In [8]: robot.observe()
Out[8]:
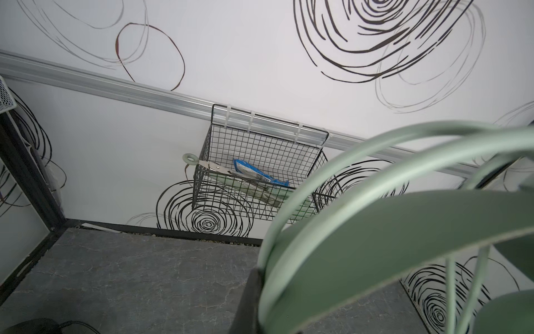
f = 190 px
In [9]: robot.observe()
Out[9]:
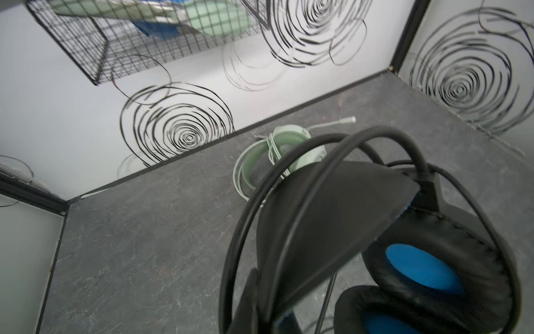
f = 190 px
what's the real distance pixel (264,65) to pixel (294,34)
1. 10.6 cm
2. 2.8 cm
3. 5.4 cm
1

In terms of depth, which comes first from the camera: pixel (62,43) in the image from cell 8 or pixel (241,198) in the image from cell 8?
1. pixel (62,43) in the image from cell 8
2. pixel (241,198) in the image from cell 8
1

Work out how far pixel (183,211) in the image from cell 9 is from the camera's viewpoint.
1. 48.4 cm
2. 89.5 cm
1

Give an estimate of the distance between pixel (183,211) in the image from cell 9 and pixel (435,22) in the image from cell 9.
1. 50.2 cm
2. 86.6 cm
2

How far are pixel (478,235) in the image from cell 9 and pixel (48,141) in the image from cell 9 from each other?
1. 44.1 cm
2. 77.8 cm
2

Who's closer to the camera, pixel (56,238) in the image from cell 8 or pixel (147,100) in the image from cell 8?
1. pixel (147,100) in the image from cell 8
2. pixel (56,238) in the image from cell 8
1

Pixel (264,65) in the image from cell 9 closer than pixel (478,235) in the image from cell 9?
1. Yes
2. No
2

